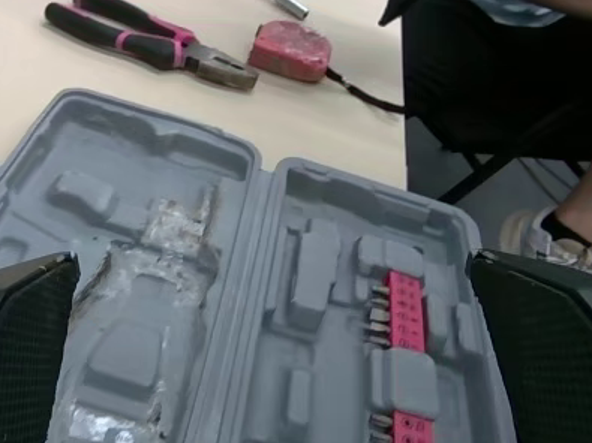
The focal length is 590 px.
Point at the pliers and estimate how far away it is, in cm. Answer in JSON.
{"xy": [152, 39], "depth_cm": 41.1}
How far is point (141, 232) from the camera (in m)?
0.29
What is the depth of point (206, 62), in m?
0.41
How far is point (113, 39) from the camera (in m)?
0.41
